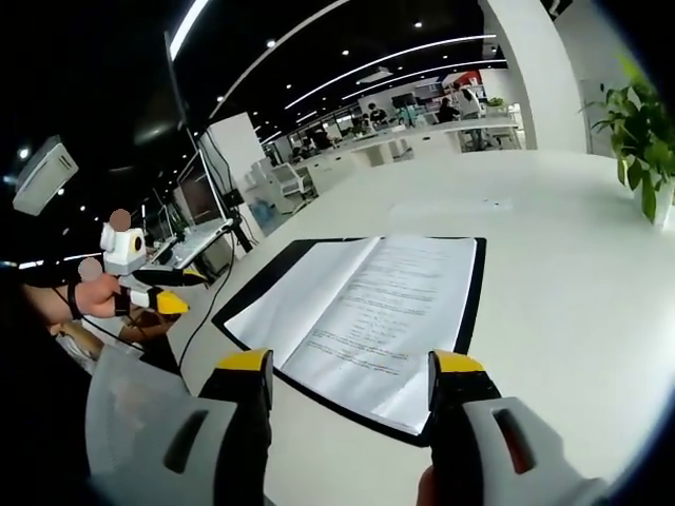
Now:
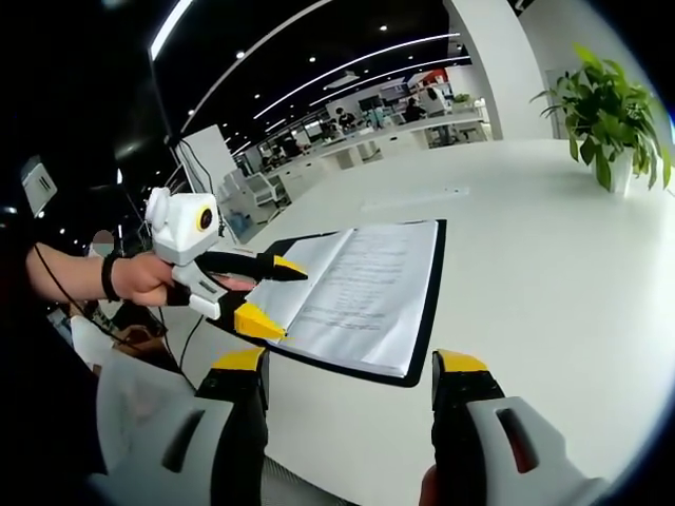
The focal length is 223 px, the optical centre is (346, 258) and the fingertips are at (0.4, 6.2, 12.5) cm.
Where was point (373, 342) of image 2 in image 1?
[389, 390]
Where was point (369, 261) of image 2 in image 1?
[395, 282]
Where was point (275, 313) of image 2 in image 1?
[282, 331]
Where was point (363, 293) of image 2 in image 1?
[384, 323]
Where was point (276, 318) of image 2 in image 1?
[282, 337]
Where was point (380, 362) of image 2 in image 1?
[393, 416]
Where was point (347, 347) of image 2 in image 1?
[358, 390]
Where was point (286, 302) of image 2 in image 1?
[295, 319]
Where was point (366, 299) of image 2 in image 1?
[387, 332]
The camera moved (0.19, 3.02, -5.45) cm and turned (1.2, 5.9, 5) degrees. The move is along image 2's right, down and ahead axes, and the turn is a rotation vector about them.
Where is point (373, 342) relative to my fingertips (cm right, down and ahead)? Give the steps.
In image 1: (389, 390)
Lens distortion: too large to triangulate
Depth by eye ≈ 23.4 cm
Right of the camera ≈ 3.1 cm
Down from the camera ≈ 9.3 cm
Offset = (right, down, depth) − fingertips = (3.1, 9.3, 23.4) − (0.4, 6.2, 12.5) = (2.7, 3.1, 10.9) cm
Between the fingers? no
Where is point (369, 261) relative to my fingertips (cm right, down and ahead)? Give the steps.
In image 1: (395, 282)
Lens distortion: small
With the camera's turn undone = (395, 282) rotated by (-1.2, -5.9, -5) degrees = (374, 283)
Parallax in y = 283 − 261 = 22 px
Pixels from centre = 283 − 258 = 25 px
Depth = (focal length × move down − pixels from centre × move ahead) / parallax = (223 × 3.02 − 25 × (-5.45)) / 22 = (673.46 − (-136.25)) / 22 = 809.71 / 22 = 36.8 cm
Right of the camera ≈ 3.9 cm
Down from the camera ≈ 0.7 cm
Offset = (right, down, depth) − fingertips = (3.9, 0.7, 36.8) − (0.4, 6.2, 12.5) = (3.5, -5.5, 24.3) cm
Between the fingers? no
